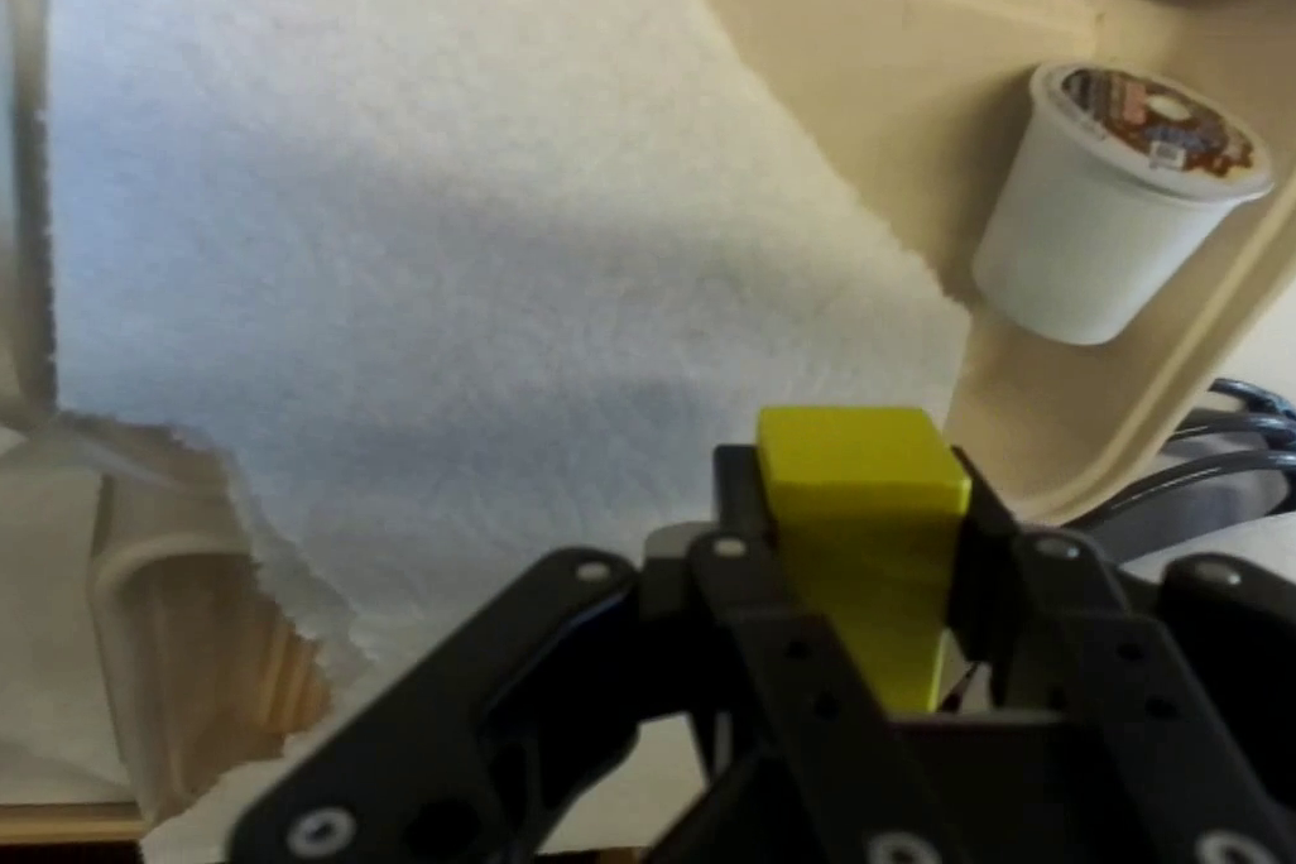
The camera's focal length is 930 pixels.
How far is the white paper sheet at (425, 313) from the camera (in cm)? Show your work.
Real size ≈ 17.7 cm
Opposite edges: (53, 313), (964, 313)
Apparent size = 964 - 53 = 911 px
Depth = focal length * real size / apparent size = 930 * 17.7 / 911 = 18.1 cm
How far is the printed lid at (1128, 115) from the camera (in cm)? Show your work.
Real size ≈ 4.9 cm
Opposite edges: (1042, 65), (1263, 193)
Apparent size = sqrt((1263 - 1042)^2 + (193 - 65)^2) = 255 px
Depth = focal length * real size / apparent size = 930 * 4.9 / 255 = 17.9 cm
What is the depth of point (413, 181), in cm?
16.8
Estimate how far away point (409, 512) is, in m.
0.194
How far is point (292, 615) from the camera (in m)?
0.201
